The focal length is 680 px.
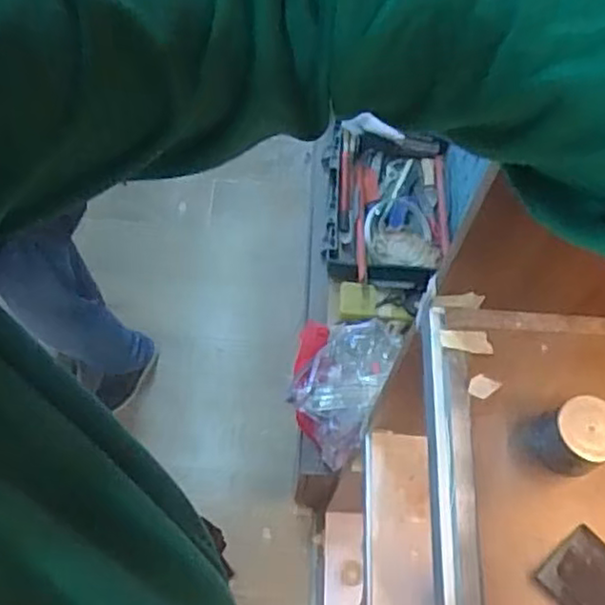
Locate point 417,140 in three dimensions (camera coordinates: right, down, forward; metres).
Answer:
(0.337, -0.474, 1.992)

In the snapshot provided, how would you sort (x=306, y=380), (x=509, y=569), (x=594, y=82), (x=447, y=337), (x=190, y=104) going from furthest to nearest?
(x=306, y=380) → (x=447, y=337) → (x=509, y=569) → (x=190, y=104) → (x=594, y=82)

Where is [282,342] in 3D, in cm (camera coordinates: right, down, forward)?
(-6.8, 13.5, 230.6)

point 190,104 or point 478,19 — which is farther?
point 190,104

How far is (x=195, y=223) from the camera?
8.317 feet

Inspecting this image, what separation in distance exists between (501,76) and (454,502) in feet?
1.693

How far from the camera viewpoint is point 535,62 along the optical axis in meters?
0.187

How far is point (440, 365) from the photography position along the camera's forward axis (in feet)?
2.309

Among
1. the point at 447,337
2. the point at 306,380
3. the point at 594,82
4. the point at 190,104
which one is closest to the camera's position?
the point at 594,82

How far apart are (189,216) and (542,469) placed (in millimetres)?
2056

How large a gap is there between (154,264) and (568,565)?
6.538ft

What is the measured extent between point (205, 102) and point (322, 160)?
1.852 m

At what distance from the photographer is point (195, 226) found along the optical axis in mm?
2523

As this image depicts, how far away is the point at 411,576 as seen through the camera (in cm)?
108.2

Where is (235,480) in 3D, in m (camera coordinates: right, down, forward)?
(-0.198, 0.527, 2.019)

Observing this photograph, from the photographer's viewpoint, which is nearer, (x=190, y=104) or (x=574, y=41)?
(x=574, y=41)

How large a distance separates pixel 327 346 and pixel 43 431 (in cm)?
141.1

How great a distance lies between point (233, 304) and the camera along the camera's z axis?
2.359 m

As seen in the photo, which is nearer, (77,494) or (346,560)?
(77,494)

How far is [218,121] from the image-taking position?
0.243 meters

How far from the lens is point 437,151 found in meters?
2.003

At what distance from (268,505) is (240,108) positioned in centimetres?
184.3

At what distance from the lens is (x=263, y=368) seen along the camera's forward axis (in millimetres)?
2245
